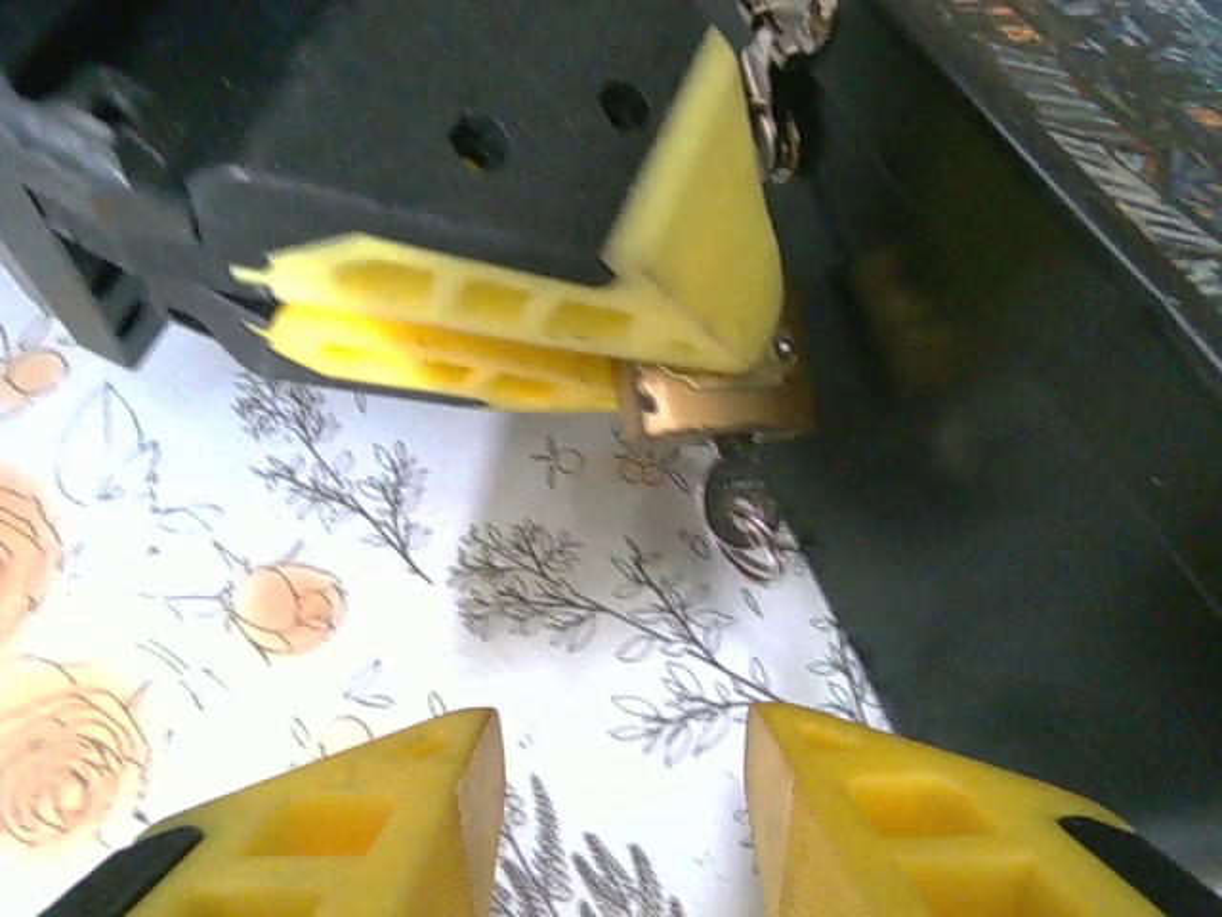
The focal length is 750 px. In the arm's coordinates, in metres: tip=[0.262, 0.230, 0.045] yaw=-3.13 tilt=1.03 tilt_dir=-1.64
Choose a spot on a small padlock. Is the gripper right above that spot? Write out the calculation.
Small padlock: at (716, 402)
Where the gripper would land: (599, 786)
Error right in the picture ≈ 0.011 m
Error up in the picture ≈ 0.042 m
Picture right, in the arm's axes = (cos(yaw), sin(yaw)) = (cos(-3.13), sin(-3.13)) = (-1.000, -0.012)
Picture up, in the arm's axes = (-sin(yaw), cos(yaw)) = (0.012, -1.000)
Move = error right · picture right + error up · picture up = 0.011 · (-1.000, -0.012) + 0.042 · (0.012, -1.000) = (-0.010, -0.042) m
New position = tip + move = (0.262, 0.230) + (-0.010, -0.042) = (0.252, 0.188) m
Distance to move = √((-0.010)² + (-0.042)²) = 0.043 m
Lined up (within 0.02 m)? 0.043 ≥ 0.02, so no
